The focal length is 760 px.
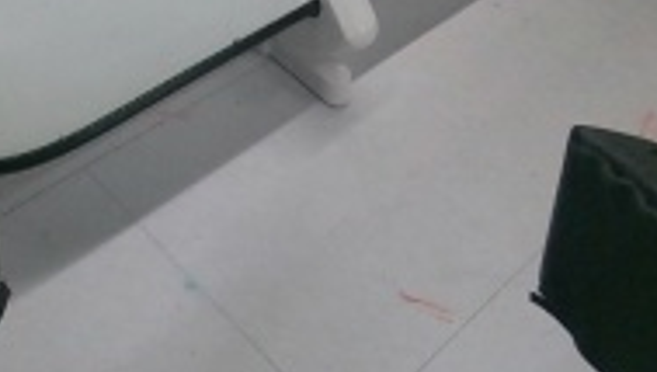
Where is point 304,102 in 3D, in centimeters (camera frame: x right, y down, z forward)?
(-0.8, -2.4, 22.0)

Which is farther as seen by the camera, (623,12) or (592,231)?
(623,12)

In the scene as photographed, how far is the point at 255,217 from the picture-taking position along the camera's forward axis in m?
0.190

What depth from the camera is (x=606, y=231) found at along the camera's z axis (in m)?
0.098

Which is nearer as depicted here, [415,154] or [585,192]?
[585,192]

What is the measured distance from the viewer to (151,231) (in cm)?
18.0

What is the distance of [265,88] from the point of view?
219mm

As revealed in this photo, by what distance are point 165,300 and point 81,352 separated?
2.3 centimetres

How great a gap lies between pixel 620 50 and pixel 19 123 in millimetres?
205

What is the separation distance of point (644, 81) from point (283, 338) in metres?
0.162

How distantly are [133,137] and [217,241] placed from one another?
0.038 m

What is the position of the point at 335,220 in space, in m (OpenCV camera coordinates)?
(0.001, 0.009, 0.197)

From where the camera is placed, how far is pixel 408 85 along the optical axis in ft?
0.771

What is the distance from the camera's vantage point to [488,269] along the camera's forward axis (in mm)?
200

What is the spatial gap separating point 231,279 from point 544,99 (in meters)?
0.123

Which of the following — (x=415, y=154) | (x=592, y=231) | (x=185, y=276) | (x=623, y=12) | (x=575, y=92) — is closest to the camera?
(x=592, y=231)

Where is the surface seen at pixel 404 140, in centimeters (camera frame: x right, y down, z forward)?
(2.1, -1.2, 22.0)

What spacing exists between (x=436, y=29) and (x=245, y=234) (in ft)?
0.353

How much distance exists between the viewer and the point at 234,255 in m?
0.182

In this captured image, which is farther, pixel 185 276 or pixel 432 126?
pixel 432 126

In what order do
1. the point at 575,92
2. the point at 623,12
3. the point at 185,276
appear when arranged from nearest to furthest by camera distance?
the point at 185,276 < the point at 575,92 < the point at 623,12

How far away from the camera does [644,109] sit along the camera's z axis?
0.841 ft

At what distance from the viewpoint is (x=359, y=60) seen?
23.7 centimetres
